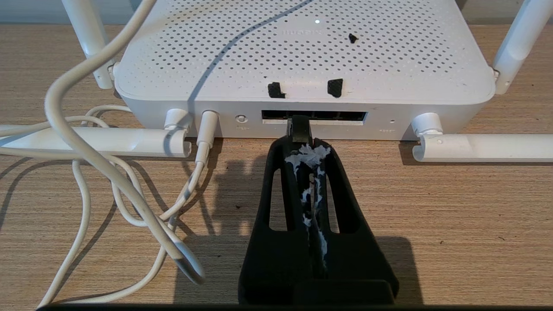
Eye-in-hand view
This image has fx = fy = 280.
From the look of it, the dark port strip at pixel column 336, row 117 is 0.152 m from the camera.
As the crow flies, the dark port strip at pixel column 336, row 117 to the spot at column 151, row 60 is 0.105 m.
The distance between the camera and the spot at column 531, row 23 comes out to 0.140 m.
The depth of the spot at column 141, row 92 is 0.142 m.
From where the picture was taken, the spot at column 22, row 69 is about 0.205 m away.
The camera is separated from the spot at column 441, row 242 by 0.137 m.
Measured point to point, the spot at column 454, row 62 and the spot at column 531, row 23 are 0.038 m apart.
